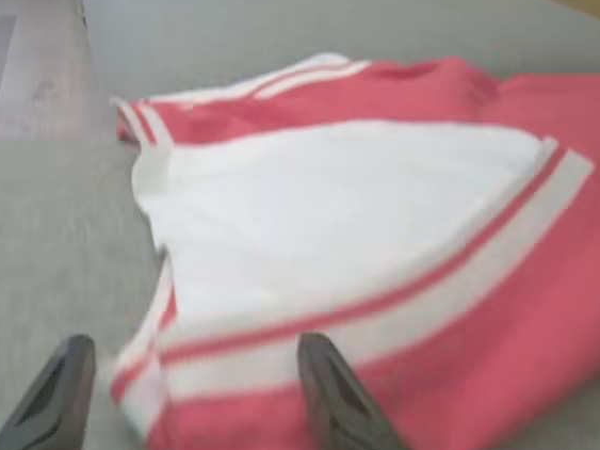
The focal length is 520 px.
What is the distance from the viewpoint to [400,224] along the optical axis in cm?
16.1

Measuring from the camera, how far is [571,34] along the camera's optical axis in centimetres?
60.2

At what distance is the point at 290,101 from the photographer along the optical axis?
271 millimetres

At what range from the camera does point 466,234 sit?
0.509 ft

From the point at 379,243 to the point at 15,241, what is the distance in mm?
115

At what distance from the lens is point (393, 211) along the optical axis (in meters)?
0.167

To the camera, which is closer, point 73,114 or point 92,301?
point 92,301

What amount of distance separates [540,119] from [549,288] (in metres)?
0.162

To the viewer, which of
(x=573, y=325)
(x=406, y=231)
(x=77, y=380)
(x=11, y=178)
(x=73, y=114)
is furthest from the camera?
(x=73, y=114)

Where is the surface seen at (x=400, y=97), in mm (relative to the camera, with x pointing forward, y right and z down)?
(282, 47, -61)

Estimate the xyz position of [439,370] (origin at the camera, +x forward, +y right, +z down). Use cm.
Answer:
(12.4, 3.2, 3.3)

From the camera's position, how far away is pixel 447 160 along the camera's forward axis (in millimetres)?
193

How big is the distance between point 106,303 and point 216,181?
67 millimetres

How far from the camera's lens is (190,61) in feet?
1.571

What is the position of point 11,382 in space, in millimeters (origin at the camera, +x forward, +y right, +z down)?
(111, -69, 37)

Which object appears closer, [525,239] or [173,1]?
[525,239]

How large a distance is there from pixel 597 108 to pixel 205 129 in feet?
0.697

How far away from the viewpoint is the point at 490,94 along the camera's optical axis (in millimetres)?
319

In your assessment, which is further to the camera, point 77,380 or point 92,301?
point 92,301

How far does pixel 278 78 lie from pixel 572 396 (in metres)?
0.219

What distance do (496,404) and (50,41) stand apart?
183.2cm

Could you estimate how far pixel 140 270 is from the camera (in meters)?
0.153

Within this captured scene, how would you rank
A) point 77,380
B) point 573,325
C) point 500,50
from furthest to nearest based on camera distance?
point 500,50, point 573,325, point 77,380
